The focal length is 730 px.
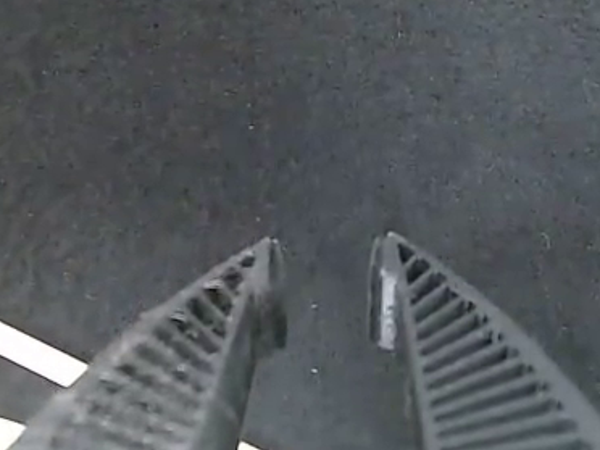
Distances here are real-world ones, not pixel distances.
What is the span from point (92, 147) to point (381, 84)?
7.7cm

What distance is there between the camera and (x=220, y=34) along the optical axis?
0.650 feet

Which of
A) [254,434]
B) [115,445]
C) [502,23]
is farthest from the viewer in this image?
[502,23]

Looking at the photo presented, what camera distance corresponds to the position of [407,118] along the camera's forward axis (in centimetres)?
19.4

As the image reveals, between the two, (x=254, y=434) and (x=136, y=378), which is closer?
(x=136, y=378)

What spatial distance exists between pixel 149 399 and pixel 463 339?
0.145 feet

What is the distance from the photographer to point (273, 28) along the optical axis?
0.20 m

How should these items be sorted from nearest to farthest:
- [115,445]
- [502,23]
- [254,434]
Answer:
[115,445], [254,434], [502,23]

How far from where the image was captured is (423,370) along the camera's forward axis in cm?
10.3

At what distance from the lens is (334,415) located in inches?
6.83

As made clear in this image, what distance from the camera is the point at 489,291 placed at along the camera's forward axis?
0.18 meters

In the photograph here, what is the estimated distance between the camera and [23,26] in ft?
0.64

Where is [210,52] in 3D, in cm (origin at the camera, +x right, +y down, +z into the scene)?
(-2.4, -4.7, 19.7)

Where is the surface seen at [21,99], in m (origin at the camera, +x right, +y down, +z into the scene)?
(-0.071, -0.032, 0.191)

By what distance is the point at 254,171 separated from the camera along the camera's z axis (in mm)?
188

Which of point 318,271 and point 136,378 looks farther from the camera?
point 318,271

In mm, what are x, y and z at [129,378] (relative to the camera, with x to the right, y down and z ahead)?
(-22, 20, 98)

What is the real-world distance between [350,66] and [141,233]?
0.233 ft

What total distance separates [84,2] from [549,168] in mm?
133

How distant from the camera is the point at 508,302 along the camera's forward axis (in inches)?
7.21

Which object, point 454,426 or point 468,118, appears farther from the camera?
point 468,118

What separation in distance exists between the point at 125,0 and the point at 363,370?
0.12 m

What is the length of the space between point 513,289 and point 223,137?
84mm
